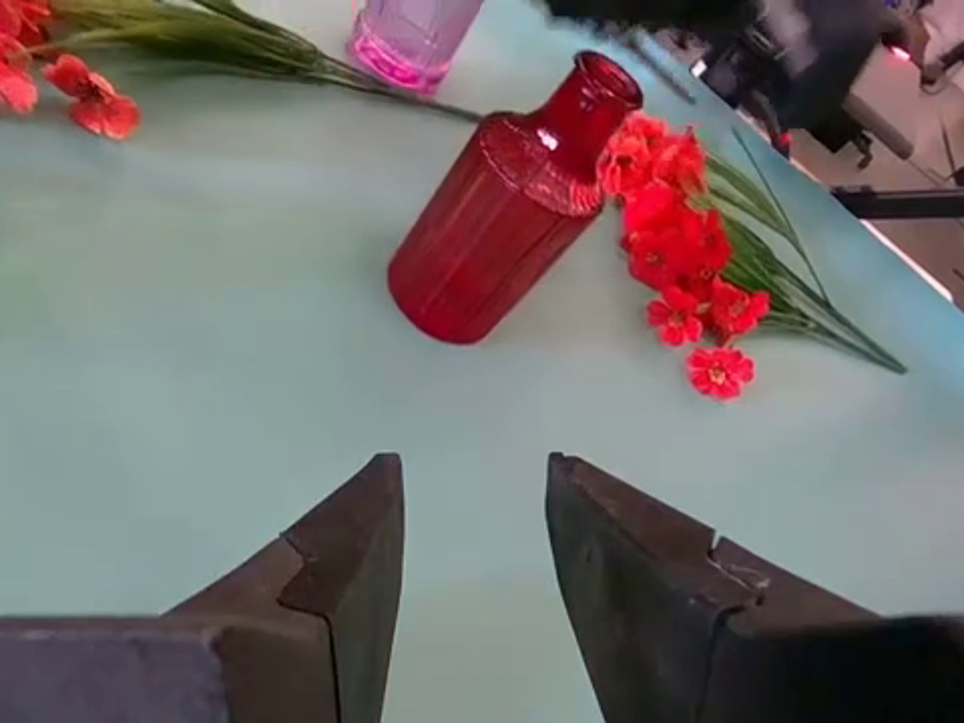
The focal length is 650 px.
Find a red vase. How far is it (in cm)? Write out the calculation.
Pixel: (517, 201)
Endpoints: (430, 335), (609, 60)
Span in the image = sqrt((609 - 430)**2 + (335 - 60)**2) = 328 px
True span ~ 12.9 cm
Distance = focal length * true span / span in the image = 650 * 12.9 / 328 = 25.6 cm
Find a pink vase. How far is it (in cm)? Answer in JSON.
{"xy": [408, 31], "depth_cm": 37.6}
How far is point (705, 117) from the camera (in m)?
0.570
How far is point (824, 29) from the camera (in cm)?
24.9
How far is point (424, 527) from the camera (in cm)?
23.7
